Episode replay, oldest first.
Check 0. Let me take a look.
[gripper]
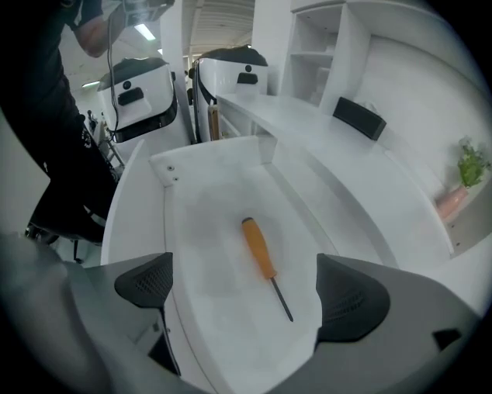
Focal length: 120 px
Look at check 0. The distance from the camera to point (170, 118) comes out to 64 cm.
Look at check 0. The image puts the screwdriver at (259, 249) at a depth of 16 cm.
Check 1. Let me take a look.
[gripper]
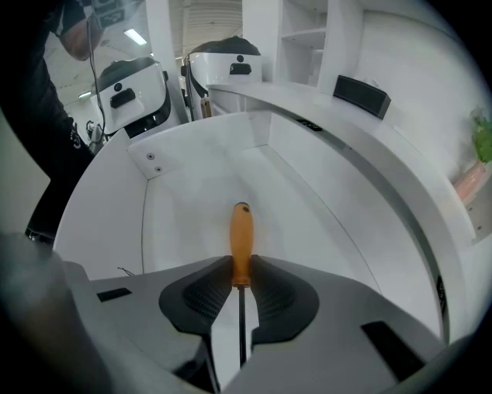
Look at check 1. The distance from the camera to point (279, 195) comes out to 17 cm.
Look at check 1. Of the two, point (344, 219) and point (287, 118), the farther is point (287, 118).
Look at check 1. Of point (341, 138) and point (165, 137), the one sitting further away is point (165, 137).
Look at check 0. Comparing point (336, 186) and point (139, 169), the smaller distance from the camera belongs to point (336, 186).
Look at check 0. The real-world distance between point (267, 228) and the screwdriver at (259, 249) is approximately 4 cm.
